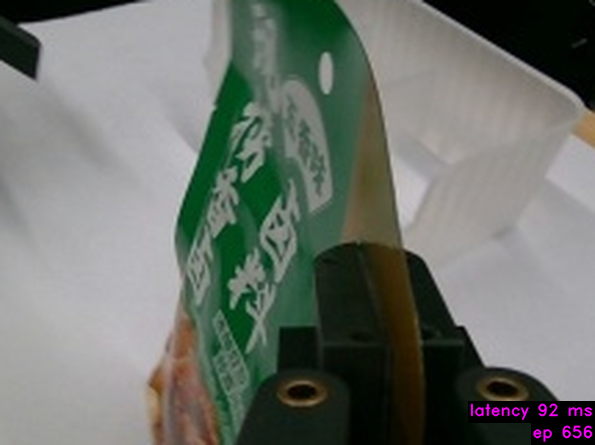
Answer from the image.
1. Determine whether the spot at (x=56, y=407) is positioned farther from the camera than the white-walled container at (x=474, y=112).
No.
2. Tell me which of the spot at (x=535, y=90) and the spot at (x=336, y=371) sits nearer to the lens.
The spot at (x=336, y=371).
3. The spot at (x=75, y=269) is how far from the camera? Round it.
35 cm.
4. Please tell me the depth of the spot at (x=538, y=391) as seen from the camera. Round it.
7 cm.
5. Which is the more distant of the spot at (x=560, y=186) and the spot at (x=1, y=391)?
The spot at (x=560, y=186).
